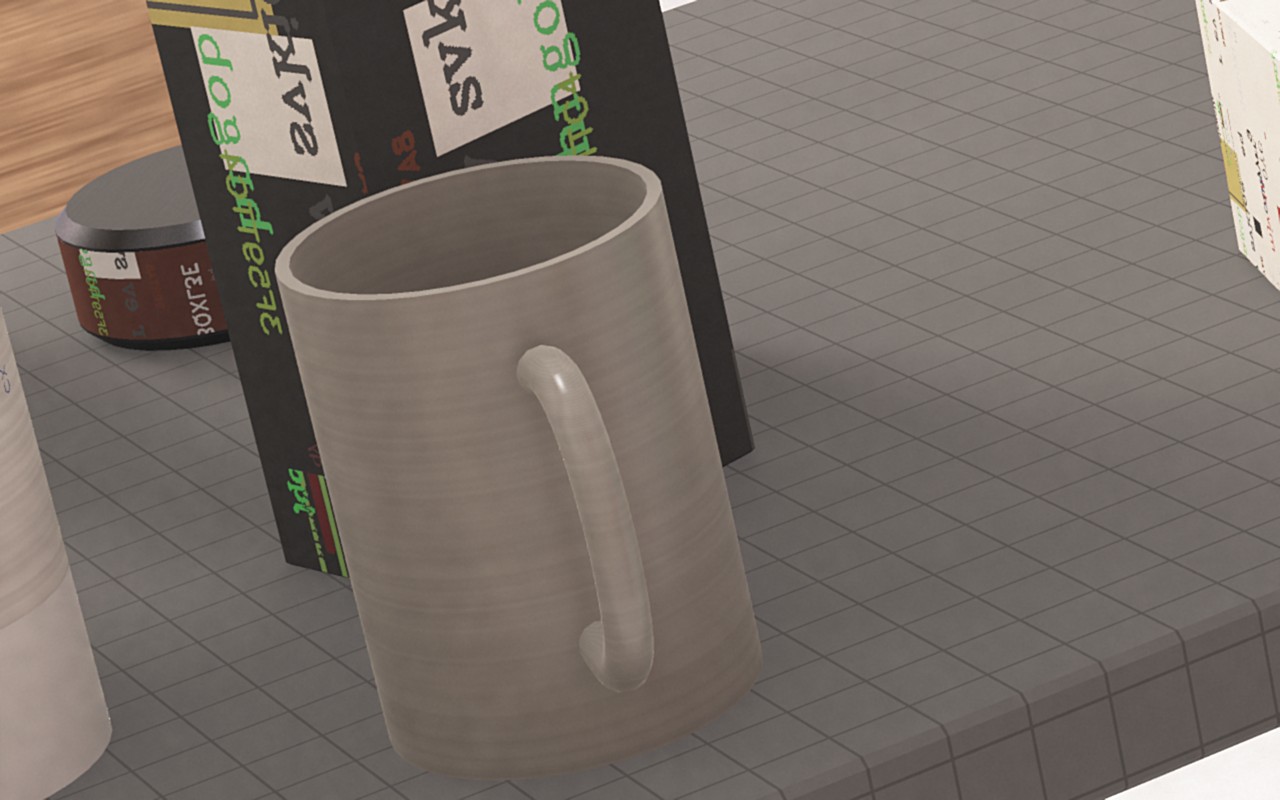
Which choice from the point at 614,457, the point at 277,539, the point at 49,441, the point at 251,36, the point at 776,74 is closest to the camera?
the point at 614,457

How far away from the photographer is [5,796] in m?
1.075

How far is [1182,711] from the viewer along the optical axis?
1043mm

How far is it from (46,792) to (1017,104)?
42.9cm

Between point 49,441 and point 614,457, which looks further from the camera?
point 49,441

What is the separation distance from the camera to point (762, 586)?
1.109m

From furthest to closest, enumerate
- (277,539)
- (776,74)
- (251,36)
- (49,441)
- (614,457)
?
(776,74), (49,441), (277,539), (251,36), (614,457)

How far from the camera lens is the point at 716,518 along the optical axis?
41.17 inches

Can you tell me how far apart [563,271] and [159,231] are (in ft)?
1.153

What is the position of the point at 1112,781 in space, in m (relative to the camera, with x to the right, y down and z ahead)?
(0.098, 0.079, 1.040)

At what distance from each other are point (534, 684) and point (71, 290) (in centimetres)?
37.6

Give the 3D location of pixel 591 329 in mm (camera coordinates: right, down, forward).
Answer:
(-10, -14, 1011)

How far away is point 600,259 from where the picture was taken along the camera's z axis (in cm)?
100.9

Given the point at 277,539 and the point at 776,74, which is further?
the point at 776,74

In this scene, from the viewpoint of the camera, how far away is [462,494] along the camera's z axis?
101.6 cm

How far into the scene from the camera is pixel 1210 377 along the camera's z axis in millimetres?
1172

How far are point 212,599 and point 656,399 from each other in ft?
0.607

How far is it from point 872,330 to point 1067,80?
187 millimetres

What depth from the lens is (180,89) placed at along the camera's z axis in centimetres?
113.8

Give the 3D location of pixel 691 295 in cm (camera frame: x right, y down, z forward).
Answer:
(1.2, -2.4, 116.8)

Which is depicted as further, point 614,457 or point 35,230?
point 35,230

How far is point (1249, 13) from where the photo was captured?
46.86 inches

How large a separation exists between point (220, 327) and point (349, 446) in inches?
12.62
